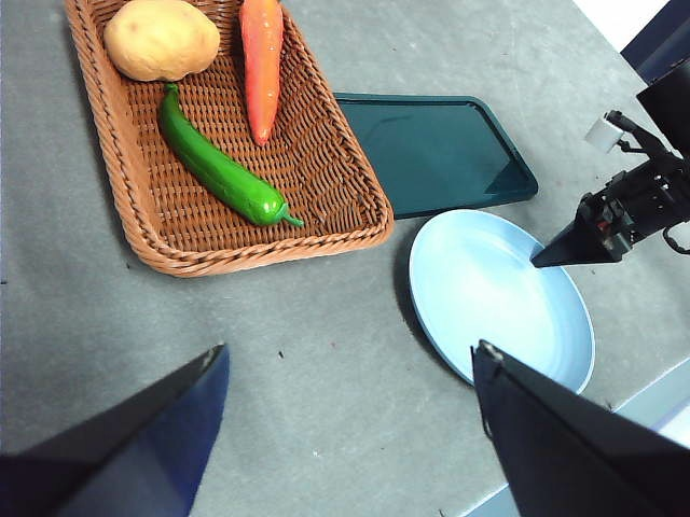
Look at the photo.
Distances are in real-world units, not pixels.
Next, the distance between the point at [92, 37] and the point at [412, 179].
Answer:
about 30.5 cm
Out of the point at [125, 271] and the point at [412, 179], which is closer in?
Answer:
the point at [125, 271]
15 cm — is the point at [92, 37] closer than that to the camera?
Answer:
no
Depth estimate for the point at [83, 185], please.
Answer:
about 36.5 cm
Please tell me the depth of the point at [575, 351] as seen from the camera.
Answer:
about 46.0 cm
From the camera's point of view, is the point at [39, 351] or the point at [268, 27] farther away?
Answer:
the point at [268, 27]
